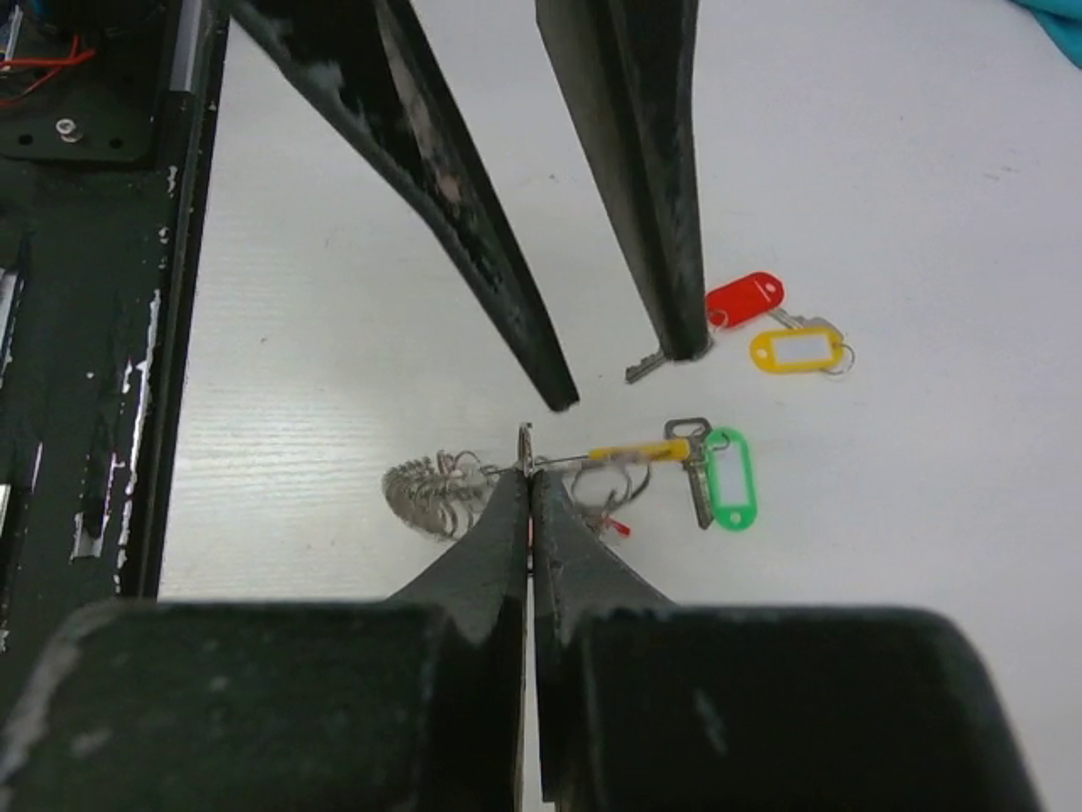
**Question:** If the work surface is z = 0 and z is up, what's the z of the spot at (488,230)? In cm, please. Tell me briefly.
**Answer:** Its height is 22.3 centimetres.

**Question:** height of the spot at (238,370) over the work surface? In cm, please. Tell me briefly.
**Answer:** Its height is 0.0 centimetres.

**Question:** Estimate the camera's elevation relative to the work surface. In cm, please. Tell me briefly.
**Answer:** The camera is at 29.1 centimetres.

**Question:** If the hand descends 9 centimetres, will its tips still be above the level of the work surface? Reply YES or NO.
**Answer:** YES

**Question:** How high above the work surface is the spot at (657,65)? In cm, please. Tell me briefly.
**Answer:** It's 23.9 centimetres up.

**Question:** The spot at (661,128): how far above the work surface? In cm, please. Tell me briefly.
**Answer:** It's 23.3 centimetres up.

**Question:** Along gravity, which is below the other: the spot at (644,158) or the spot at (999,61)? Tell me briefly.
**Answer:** The spot at (999,61) is lower.

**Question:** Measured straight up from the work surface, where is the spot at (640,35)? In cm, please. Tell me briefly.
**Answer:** Its height is 24.1 centimetres.

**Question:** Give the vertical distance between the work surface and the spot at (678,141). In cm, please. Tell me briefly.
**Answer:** It's 23.2 centimetres up.

